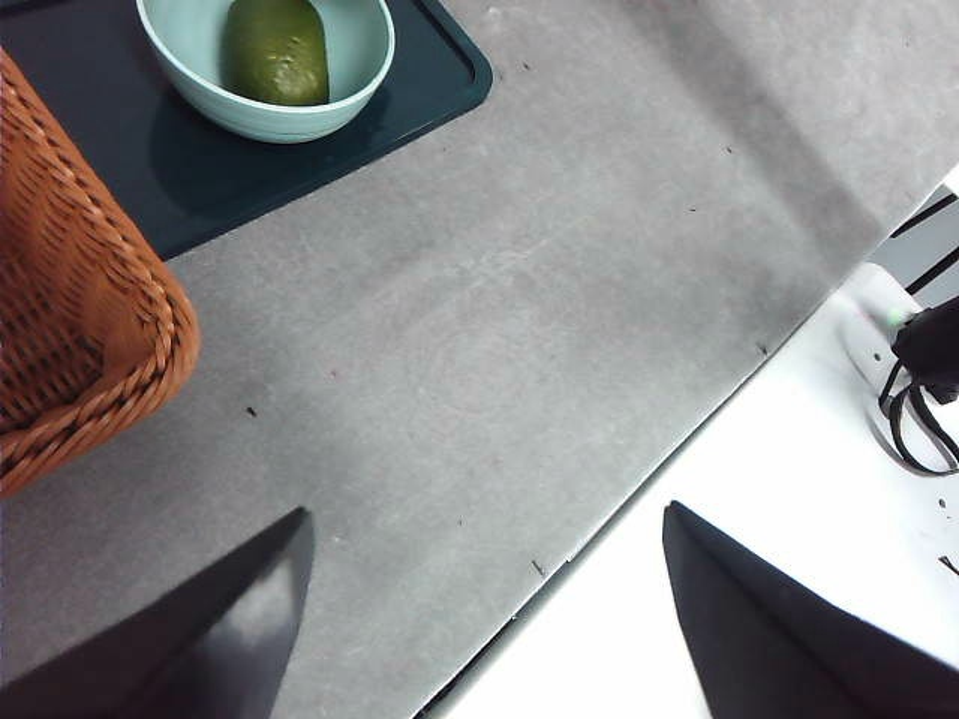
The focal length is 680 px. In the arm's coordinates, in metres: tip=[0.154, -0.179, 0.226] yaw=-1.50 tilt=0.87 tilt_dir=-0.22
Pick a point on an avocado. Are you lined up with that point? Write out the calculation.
Avocado: at (277, 48)
Going straight down, the gripper lands at: (346, 629)
Gap right in the picture ≈ -0.064 m
Gap up in the picture ≈ 0.266 m
Picture right, in the arm's axes = (cos(yaw), sin(yaw)) = (cos(-1.50), sin(-1.50)) = (0.071, -0.997)
Picture up, in the arm's axes = (-sin(yaw), cos(yaw)) = (0.997, 0.071)
Move = gap right · picture right + gap up · picture up = -0.064 · (0.071, -0.997) + 0.266 · (0.997, 0.071) = (0.261, 0.083) m
Goal = tip + move = (0.154, -0.179) + (0.261, 0.083) = (0.415, -0.096) m
Distance to move = √(0.261² + 0.083²) = 0.274 m
Lined up (within 0.02 m)? 0.274 ≥ 0.02, so no
